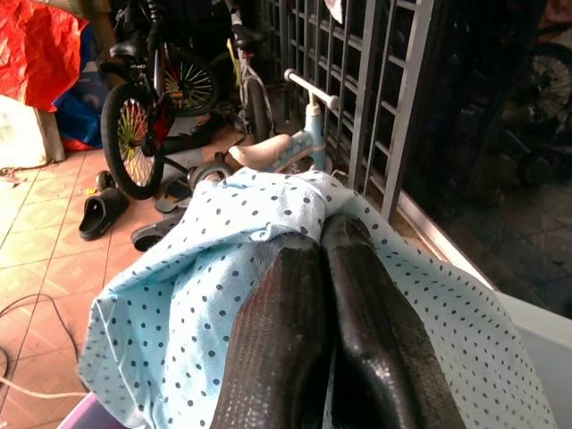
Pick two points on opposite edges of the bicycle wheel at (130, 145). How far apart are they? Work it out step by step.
Physical size ~ 41.2 cm
Edge pixels: (117, 85), (142, 199)
Size in pixels = sqrt((142 - 117)**2 + (199 - 85)**2) = 117 px
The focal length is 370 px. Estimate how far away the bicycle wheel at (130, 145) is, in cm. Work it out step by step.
Distance from the camera = focal length * physical size / size in pixels = 370 * 41.2 / 117 = 130.3 cm
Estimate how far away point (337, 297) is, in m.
0.067
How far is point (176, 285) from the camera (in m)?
0.125
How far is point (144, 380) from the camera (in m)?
0.139
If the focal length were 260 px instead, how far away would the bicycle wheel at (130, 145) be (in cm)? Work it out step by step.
Distance from the camera = focal length * physical size / size in pixels = 260 * 41.2 / 117 = 91.6 cm
